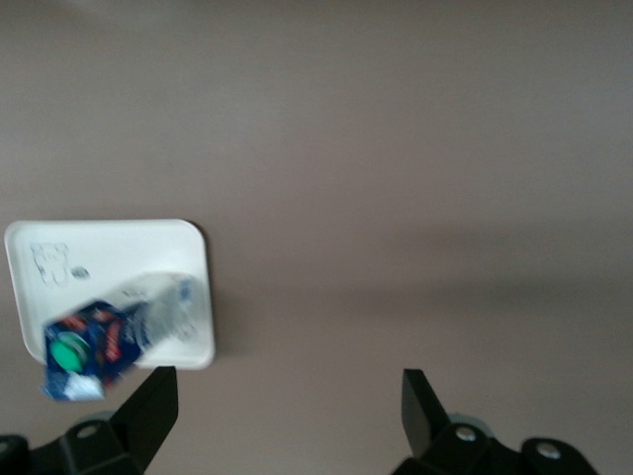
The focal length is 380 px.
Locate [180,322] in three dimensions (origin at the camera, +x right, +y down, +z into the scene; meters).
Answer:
(-0.194, 0.117, 0.535)

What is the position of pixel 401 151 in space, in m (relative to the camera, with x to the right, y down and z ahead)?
(0.104, -0.110, 0.483)

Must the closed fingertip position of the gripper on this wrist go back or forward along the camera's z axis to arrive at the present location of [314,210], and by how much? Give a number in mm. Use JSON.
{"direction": "forward", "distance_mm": 346}

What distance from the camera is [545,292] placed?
0.49m

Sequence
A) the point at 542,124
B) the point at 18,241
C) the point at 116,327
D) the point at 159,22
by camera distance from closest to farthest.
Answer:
the point at 116,327 < the point at 542,124 < the point at 159,22 < the point at 18,241

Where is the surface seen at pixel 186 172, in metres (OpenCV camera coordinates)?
(-0.181, -0.091, 0.522)

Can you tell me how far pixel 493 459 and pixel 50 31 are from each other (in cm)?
66.8

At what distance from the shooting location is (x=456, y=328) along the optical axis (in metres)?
0.52

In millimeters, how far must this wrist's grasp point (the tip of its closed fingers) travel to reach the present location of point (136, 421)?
65

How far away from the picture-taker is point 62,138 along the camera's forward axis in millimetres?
535

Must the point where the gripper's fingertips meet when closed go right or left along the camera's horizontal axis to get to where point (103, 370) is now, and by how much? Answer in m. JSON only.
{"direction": "left", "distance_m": 0.200}

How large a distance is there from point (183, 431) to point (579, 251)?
62.6 cm

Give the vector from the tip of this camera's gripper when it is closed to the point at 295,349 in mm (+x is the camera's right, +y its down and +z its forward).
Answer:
(-23, 100, 387)

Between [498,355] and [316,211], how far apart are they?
315 millimetres

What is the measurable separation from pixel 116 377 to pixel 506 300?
47.2 centimetres

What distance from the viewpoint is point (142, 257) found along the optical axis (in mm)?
549

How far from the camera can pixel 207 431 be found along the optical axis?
595 mm

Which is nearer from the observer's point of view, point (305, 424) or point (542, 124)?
point (542, 124)

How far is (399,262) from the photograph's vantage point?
50.9cm

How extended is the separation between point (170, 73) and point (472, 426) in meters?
0.53

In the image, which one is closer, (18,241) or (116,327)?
(116,327)

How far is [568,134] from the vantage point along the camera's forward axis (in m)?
0.46

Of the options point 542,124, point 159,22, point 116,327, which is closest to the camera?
point 116,327

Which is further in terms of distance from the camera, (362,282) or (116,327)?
(362,282)

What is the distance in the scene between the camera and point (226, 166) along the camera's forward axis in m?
0.51

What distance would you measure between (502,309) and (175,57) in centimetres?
54.2

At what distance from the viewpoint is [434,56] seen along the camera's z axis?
458 mm
